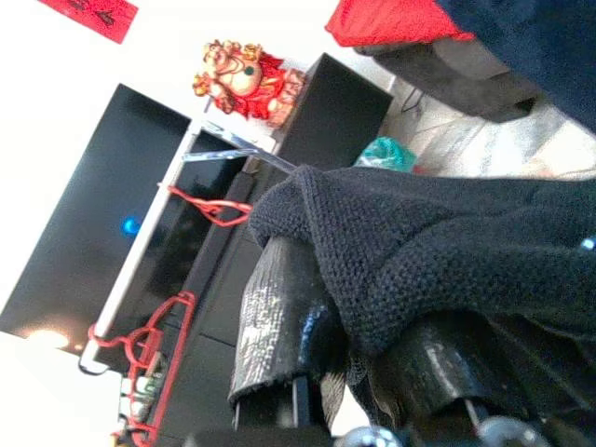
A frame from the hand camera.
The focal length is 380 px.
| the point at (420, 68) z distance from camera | 37.8 in |
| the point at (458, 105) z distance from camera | 41.2 in |
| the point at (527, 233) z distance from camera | 2.8 in |
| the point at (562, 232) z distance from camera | 3.0 in |
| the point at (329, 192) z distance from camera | 2.7 in |
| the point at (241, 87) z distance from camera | 55.0 in |
